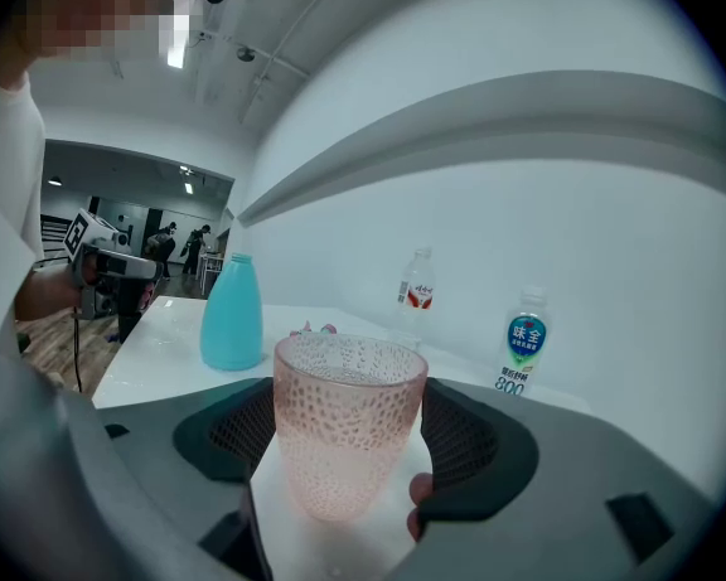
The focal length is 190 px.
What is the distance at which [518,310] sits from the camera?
0.223m

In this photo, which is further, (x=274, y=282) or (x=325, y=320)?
(x=274, y=282)

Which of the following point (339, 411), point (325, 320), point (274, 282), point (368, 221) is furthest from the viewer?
point (274, 282)

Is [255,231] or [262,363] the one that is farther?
[255,231]

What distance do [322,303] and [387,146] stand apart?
30.65 inches

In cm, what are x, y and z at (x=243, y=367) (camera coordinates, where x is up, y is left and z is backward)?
(-9.6, 14.5, -20.1)

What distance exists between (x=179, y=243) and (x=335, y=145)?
4956 millimetres

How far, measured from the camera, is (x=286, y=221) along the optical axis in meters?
1.372

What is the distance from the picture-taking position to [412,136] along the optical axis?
0.598 meters

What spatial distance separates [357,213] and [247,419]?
85.2cm

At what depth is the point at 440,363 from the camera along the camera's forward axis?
1.258 feet

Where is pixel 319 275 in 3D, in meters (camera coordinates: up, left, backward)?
(0.078, 0.225, -0.966)

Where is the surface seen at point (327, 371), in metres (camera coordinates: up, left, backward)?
(-0.048, 0.021, -0.107)

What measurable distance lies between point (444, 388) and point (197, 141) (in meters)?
3.709

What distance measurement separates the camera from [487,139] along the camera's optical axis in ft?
1.427

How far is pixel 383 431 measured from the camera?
0.221ft

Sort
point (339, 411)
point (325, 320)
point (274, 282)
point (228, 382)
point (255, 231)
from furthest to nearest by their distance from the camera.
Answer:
point (255, 231)
point (274, 282)
point (325, 320)
point (228, 382)
point (339, 411)

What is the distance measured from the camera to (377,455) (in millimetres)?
69

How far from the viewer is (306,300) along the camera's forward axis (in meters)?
1.027

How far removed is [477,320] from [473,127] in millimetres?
609

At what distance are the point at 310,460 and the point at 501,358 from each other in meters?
0.274

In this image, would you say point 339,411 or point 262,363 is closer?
point 339,411

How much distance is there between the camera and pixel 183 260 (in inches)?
136.19
